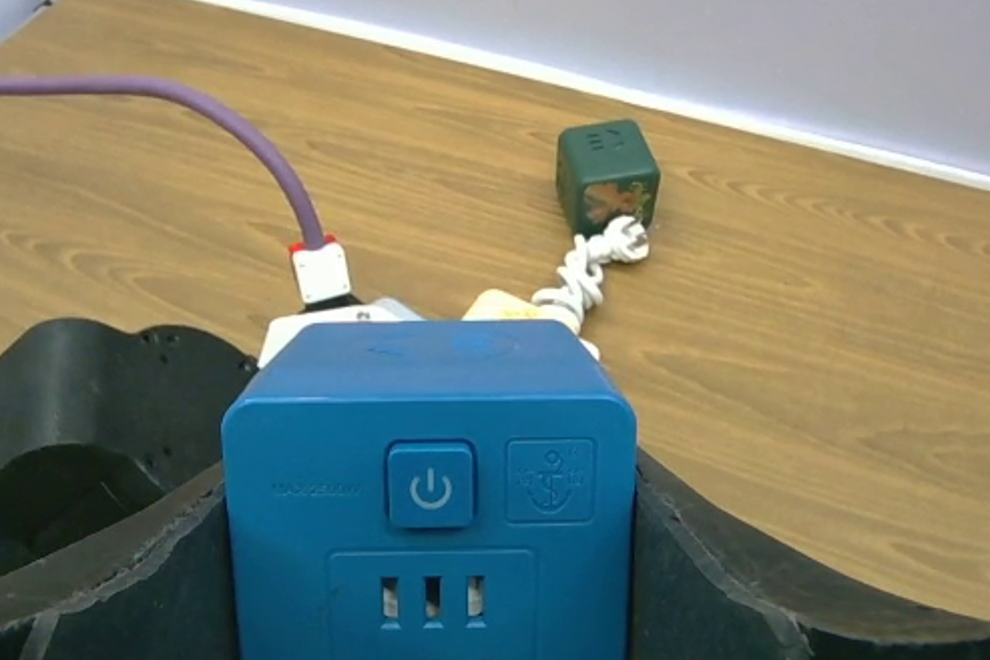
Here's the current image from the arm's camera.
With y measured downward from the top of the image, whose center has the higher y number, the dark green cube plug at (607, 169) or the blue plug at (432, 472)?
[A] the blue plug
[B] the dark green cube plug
[A]
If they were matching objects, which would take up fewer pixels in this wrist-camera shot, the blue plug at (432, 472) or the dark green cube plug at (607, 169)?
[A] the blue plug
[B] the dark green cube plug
[B]
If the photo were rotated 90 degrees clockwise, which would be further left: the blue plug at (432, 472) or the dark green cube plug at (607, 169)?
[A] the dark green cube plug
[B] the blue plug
[B]
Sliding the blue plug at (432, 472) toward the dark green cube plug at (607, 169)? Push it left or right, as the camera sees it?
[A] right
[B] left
[A]
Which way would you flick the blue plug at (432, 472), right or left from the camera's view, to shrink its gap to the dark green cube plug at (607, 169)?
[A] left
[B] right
[B]
